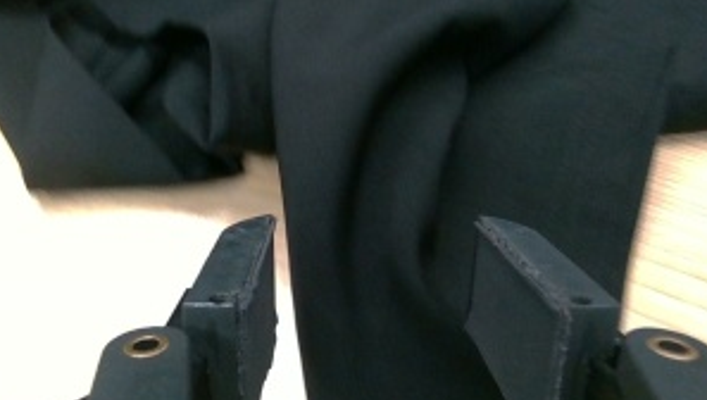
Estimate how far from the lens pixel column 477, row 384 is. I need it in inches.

I'd say 4.3 in.

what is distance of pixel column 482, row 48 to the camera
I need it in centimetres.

Close to 18.5 cm.

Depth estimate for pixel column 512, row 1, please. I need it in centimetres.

Maybe 18.7 cm.

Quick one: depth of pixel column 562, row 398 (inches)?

2.9 in.

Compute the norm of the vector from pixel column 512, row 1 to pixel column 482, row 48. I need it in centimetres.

It's about 2.0 cm.

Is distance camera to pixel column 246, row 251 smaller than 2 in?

No

